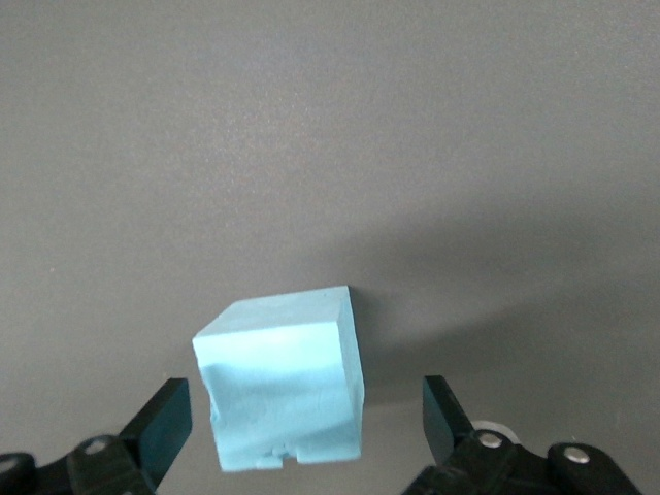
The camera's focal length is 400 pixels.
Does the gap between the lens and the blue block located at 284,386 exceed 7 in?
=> no
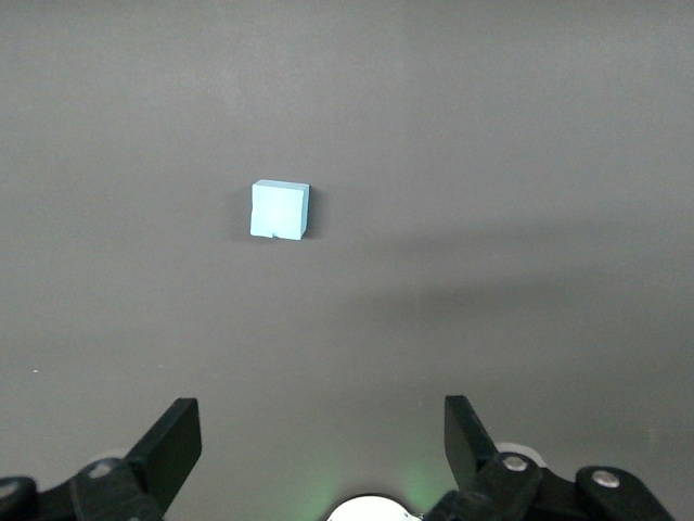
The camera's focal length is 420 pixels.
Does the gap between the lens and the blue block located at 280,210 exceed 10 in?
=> yes
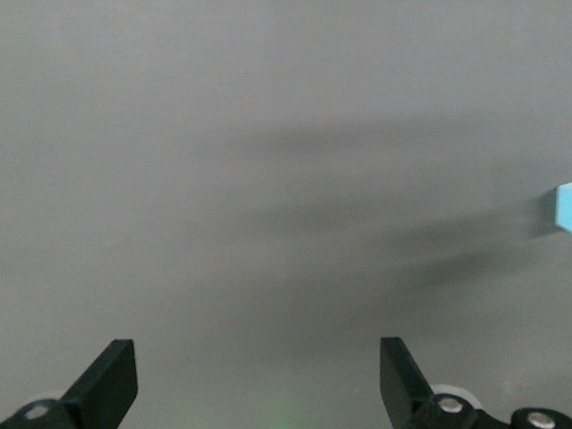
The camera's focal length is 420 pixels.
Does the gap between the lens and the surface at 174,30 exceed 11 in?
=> yes
